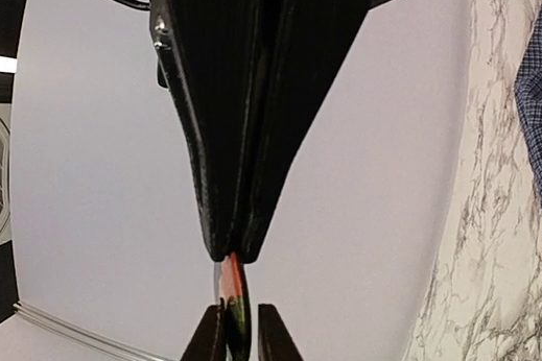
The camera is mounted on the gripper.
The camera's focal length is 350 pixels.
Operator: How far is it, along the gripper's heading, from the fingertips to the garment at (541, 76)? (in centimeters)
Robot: 21.5 centimeters.
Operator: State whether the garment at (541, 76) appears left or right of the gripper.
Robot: Right.
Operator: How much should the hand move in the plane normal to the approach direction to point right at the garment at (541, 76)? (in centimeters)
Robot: Right: 32.0 centimeters and up: 2.9 centimeters.
